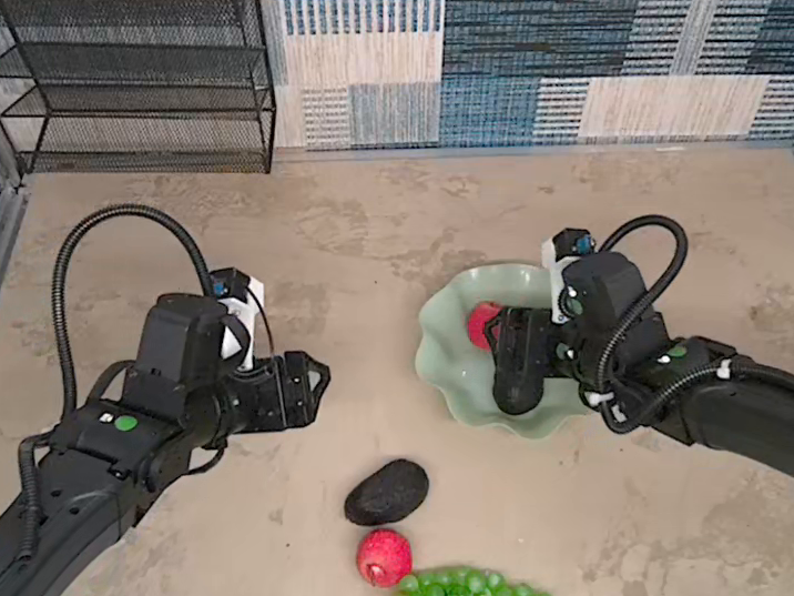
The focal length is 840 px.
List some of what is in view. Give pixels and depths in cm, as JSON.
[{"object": "black wire shelf rack", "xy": [97, 48], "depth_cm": 112.2}]
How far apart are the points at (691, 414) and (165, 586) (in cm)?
55.2
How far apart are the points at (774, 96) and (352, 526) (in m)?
0.853
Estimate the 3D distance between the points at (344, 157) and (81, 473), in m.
0.780
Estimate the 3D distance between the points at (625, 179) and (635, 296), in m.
0.539
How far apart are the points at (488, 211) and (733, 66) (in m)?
0.399
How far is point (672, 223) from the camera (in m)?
0.764
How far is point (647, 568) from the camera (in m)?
0.858
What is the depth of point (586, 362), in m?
0.762
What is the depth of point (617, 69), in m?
1.180
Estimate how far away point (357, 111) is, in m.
1.219
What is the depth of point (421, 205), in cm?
117.7
